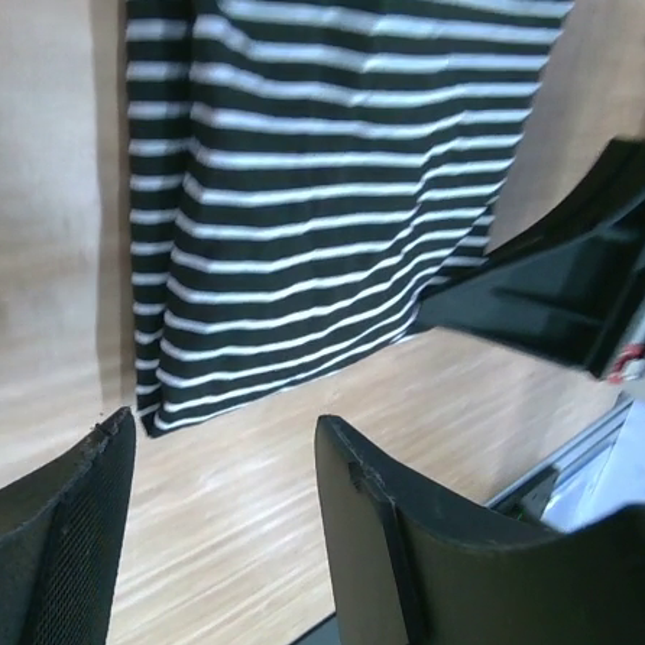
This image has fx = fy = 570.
Camera-to-striped cloth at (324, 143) range? (Unit: inches)
7.3 inches.
Determine whether the gripper is lined up with the striped cloth to a tolerance of 0.9 inches.
No.
